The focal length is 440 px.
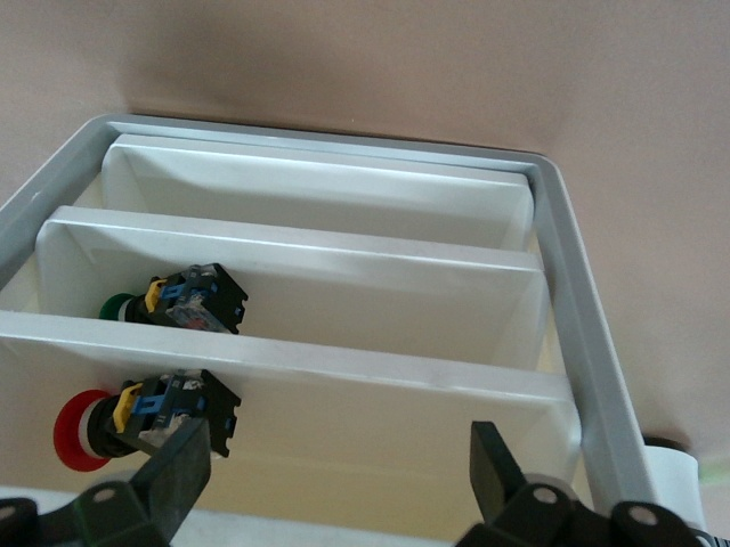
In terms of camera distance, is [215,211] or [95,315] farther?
[215,211]

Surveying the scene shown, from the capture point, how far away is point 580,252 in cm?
21.3

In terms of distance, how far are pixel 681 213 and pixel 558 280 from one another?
0.144 m

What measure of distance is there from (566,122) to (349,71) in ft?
0.413

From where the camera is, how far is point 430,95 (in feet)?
0.815

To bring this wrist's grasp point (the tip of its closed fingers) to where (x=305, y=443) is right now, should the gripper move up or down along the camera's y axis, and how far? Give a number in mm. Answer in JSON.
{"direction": "down", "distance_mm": 24}

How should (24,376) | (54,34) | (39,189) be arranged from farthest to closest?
(54,34) > (39,189) > (24,376)

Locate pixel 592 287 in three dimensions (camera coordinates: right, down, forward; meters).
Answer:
(0.101, 0.004, 0.199)

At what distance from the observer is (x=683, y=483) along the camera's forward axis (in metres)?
0.507

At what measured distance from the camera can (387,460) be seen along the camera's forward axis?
9.16 inches

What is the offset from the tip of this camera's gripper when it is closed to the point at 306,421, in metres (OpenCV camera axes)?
(-0.019, 0.006, 0.046)

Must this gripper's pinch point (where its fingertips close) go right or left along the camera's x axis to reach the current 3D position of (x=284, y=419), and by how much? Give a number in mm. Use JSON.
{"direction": "left", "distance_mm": 30}

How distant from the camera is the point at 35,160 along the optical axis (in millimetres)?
319

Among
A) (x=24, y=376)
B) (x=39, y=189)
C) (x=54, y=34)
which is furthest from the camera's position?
(x=54, y=34)

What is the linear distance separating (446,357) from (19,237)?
23.6 cm

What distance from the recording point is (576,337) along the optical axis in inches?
7.41

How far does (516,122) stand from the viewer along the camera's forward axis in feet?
0.834

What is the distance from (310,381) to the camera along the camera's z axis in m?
0.184

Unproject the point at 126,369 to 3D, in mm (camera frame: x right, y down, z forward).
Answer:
(-108, 41, 195)

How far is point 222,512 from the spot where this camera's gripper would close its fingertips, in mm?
77

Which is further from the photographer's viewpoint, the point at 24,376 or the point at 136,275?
the point at 136,275

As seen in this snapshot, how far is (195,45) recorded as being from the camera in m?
0.242

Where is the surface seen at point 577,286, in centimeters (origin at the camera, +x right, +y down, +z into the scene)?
(9.5, 0.4, 20.0)

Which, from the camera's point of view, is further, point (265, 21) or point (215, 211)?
point (215, 211)

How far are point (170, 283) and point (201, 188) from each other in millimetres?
73

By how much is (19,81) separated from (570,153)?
34.1cm

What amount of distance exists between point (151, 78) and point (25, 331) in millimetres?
163
